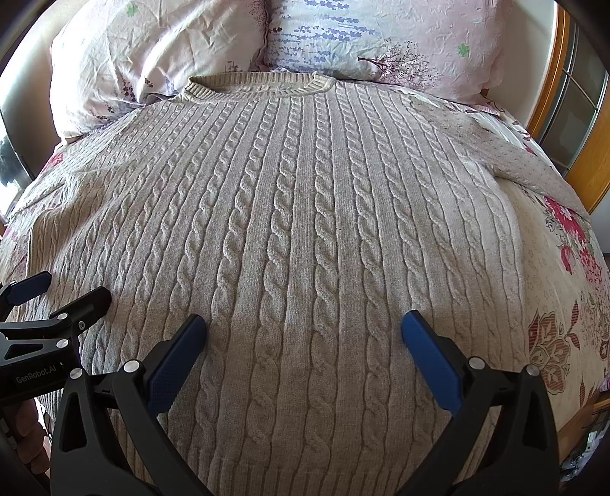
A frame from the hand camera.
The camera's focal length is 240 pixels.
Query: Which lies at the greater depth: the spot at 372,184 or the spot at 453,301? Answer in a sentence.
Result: The spot at 372,184 sits farther back.
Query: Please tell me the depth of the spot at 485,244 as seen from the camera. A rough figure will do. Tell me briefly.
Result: Somewhere near 133 mm.
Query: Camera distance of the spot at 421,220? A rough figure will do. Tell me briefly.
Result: Somewhere near 143 mm.
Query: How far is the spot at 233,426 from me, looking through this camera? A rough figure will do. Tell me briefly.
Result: Close to 85 mm.
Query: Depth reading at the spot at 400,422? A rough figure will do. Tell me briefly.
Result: Roughly 85 mm from the viewpoint.
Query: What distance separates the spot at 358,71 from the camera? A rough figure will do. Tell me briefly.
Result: Somewhere near 289 mm.
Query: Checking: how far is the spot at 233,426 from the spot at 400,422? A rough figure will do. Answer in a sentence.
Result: I get 80 mm.
